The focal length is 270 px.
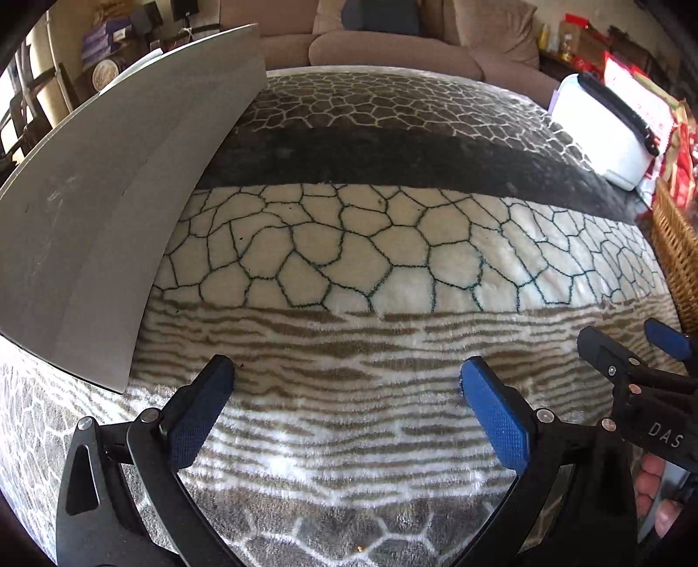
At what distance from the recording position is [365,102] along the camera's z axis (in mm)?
264

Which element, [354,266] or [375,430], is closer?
[375,430]

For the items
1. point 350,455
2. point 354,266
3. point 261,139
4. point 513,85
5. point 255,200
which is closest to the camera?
point 350,455

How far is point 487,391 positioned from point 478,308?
0.052 metres

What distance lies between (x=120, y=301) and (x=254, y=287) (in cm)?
7.2

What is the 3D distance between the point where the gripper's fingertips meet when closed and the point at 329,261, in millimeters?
47

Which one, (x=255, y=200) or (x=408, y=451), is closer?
(x=408, y=451)

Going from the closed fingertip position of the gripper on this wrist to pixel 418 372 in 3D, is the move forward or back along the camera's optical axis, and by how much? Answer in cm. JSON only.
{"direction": "back", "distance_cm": 2.3}

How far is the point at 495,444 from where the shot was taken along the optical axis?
0.068 meters

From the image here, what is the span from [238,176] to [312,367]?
0.152 meters

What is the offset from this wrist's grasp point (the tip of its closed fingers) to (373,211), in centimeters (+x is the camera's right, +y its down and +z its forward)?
(1.6, -7.7, 2.9)

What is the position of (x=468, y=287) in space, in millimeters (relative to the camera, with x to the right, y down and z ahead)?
(63, 3, 131)

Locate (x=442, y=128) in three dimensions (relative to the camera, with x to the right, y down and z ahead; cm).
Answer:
(9.8, -15.8, 23.3)

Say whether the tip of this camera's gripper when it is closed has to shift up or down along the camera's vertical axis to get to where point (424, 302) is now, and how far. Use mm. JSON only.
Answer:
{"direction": "up", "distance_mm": 24}

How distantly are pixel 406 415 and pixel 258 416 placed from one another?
0.199ft

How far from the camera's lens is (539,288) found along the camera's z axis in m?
0.130

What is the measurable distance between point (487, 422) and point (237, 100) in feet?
1.040

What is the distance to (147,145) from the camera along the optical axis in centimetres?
10.0

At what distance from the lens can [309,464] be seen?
3.42 inches

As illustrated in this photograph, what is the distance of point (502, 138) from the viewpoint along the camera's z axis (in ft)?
0.768

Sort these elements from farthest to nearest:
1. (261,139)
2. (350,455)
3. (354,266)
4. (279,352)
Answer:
(261,139) > (354,266) > (279,352) > (350,455)

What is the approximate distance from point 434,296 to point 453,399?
0.051 metres

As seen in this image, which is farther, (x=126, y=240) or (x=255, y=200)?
(x=255, y=200)

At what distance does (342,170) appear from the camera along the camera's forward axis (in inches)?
7.20

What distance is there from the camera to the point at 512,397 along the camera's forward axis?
7.3 cm

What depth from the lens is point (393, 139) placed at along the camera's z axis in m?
0.212

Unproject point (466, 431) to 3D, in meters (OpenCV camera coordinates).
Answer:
(0.050, 0.063, 0.093)
